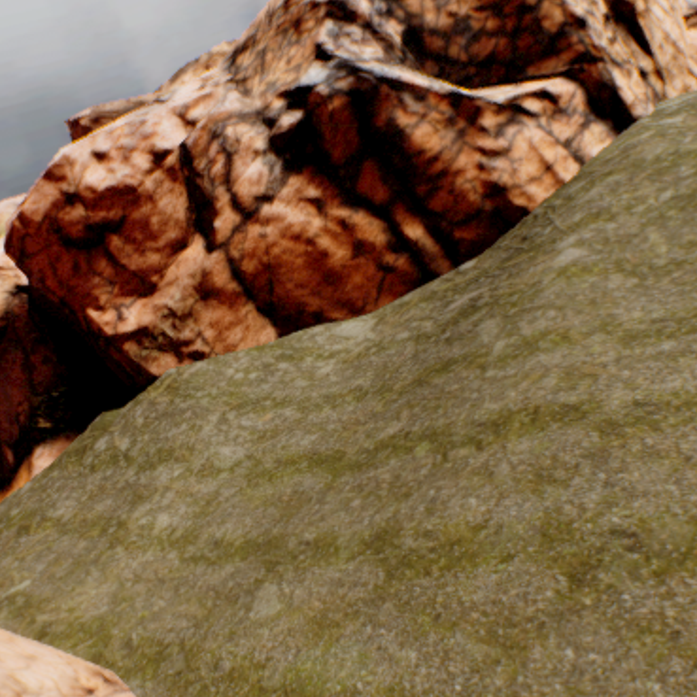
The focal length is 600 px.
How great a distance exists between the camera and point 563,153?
988 inches

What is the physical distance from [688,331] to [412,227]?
1288cm

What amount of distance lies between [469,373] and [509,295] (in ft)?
12.9

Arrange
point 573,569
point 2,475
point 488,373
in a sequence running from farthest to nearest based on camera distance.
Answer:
point 2,475
point 488,373
point 573,569

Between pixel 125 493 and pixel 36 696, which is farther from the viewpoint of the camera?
pixel 125 493

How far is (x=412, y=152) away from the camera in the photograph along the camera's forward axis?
23.9m

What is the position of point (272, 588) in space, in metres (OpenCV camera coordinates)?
(-1.50, 4.70, 11.35)

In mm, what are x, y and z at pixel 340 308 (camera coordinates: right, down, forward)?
(-457, -1499, 24506)

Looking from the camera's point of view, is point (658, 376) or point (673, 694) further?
point (658, 376)

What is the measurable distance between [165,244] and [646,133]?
60.7 feet

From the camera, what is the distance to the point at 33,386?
2790cm

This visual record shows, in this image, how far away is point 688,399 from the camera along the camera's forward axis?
429 inches

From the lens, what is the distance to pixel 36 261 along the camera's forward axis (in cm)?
2616

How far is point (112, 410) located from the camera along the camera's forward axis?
81.8 ft

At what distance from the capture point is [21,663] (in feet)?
31.3

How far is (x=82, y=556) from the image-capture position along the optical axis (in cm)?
1558

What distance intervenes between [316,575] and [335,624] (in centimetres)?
147

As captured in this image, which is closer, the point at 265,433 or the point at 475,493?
the point at 475,493

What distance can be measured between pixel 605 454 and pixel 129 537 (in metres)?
11.9

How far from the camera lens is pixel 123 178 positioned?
25.7 meters

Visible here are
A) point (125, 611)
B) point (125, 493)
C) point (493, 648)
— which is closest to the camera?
point (493, 648)

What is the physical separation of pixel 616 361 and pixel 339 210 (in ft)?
45.4

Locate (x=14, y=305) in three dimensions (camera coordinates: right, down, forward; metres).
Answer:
(-18.09, -2.36, 30.62)
